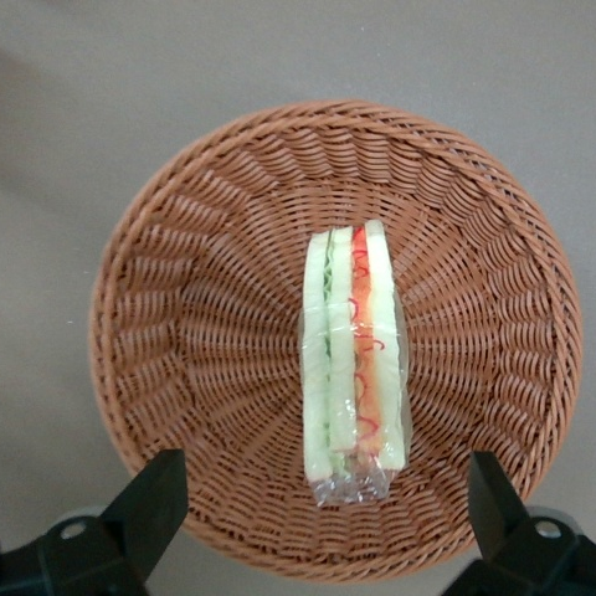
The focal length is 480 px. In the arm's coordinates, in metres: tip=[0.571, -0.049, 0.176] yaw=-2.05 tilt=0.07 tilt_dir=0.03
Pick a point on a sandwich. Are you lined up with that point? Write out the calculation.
Sandwich: pixel (352, 360)
Going straight down, the gripper lands at: (344, 404)
Error right in the picture ≈ 0.004 m
Error up in the picture ≈ 0.019 m
Picture right, in the arm's axes = (cos(yaw), sin(yaw)) = (cos(-2.05), sin(-2.05)) = (-0.461, -0.887)
Picture up, in the arm's axes = (-sin(yaw), cos(yaw)) = (0.887, -0.461)
Move = error right × picture right + error up × picture up = 0.004 × (-0.461, -0.887) + 0.019 × (0.887, -0.461) = (0.015, -0.012) m
New position = tip + move = (0.571, -0.049) + (0.015, -0.012) = (0.586, -0.061) m
Length of the move = √(0.015² + (-0.012)²) = 0.019 m
Lined up (within 0.02 m)? 0.019 < 0.02, so yes
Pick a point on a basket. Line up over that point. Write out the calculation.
Basket: pixel (204, 247)
Going straight down, the gripper lands at: (344, 404)
Error right in the picture ≈ -0.100 m
Error up in the picture ≈ 0.074 m
Picture right, in the arm's axes = (cos(yaw), sin(yaw)) = (cos(-2.05), sin(-2.05)) = (-0.461, -0.887)
Picture up, in the arm's axes = (-sin(yaw), cos(yaw)) = (0.887, -0.461)
Move = error right × picture right + error up × picture up = -0.100 × (-0.461, -0.887) + 0.074 × (0.887, -0.461) = (0.112, 0.055) m
New position = tip + move = (0.571, -0.049) + (0.112, 0.055) = (0.683, 0.006) m
Length of the move = √(0.112² + 0.055²) = 0.125 m
Lined up to begin with (within 0.02 m)? 0.125 ≥ 0.02, so no
